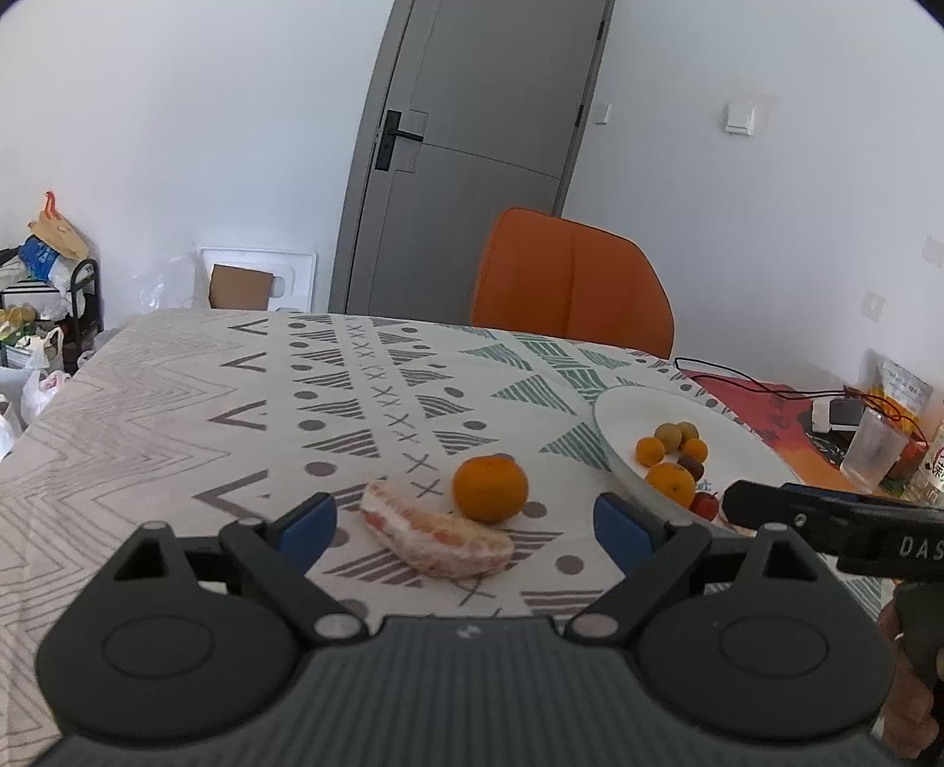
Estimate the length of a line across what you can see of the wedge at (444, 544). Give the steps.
Physical size ≈ 8.0 cm
Opposite edges: (359, 505), (501, 571)
Size in pixels = sqrt((501 - 359)^2 + (571 - 505)^2) = 157 px
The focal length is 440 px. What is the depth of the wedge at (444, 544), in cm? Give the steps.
Depth = focal length * physical size / size in pixels = 440 * 8.0 / 157 = 22.4 cm
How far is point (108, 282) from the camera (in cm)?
122.6
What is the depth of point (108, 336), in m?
1.144
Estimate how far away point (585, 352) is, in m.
0.556
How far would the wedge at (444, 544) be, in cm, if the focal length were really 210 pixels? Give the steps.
Depth = focal length * physical size / size in pixels = 210 * 8.0 / 157 = 10.7 cm
